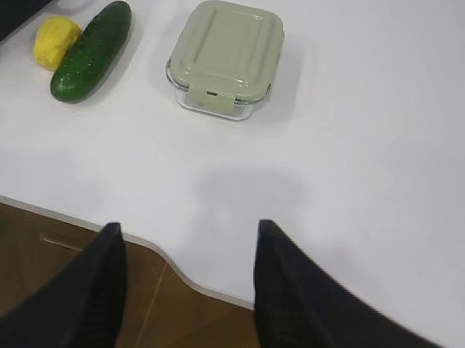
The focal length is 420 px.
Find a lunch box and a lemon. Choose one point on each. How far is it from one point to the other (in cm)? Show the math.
Lunch box: pixel (227, 57), depth ≈ 43.5 cm
Lemon: pixel (56, 42), depth ≈ 45.6 cm
Offset across the image ≈ 18.4 cm
Depth offset = 45.6 − 43.5 = 2.1 cm
Total distance = √(offset across the image² + depth offset²) = √(18.4² + 2.1²) = 18.5 cm
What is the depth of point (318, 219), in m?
0.408
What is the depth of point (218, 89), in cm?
42.9
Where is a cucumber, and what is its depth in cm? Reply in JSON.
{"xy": [91, 51], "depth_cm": 45.3}
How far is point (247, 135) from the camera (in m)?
0.457
